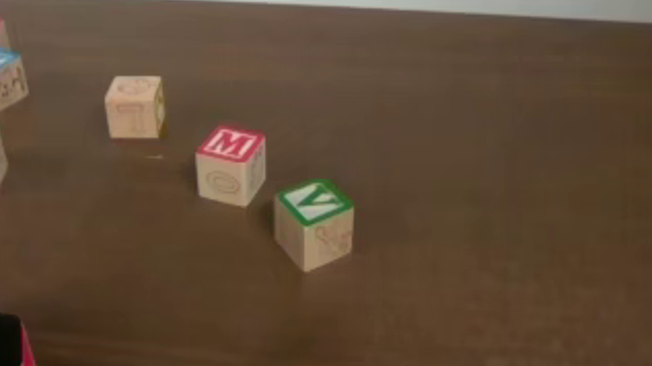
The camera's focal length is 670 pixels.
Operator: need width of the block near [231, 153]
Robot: 39 mm
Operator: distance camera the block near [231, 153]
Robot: 373 mm
